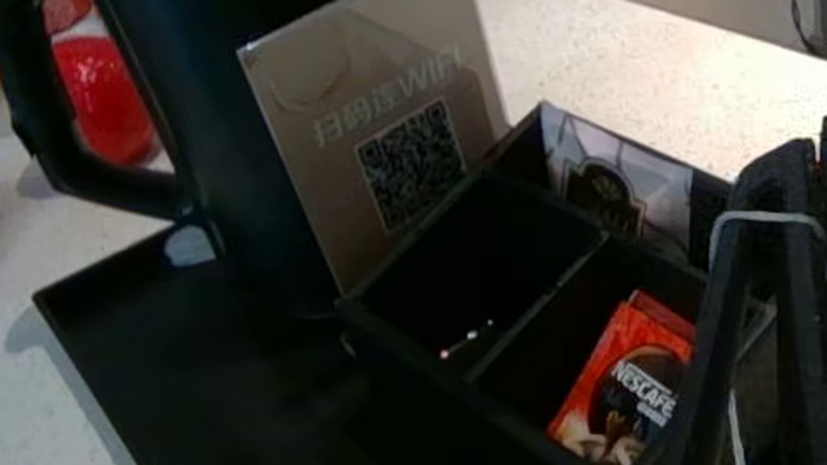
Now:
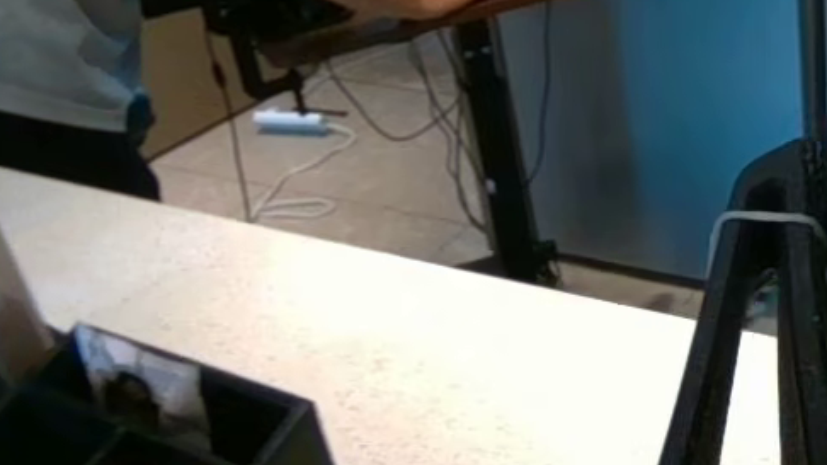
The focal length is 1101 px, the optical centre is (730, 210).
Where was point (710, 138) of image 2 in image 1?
out of view
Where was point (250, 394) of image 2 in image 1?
hidden
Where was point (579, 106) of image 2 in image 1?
out of view
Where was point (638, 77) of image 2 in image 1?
out of view
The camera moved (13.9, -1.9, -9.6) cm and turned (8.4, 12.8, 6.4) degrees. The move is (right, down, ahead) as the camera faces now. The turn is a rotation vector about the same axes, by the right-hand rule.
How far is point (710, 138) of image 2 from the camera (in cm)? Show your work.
Same point in image 1: out of view, so can't triangulate
Depth ≈ 182.3 cm
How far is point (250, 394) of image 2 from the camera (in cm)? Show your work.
Same point in image 1: hidden, so can't triangulate
Depth ≈ 49.3 cm
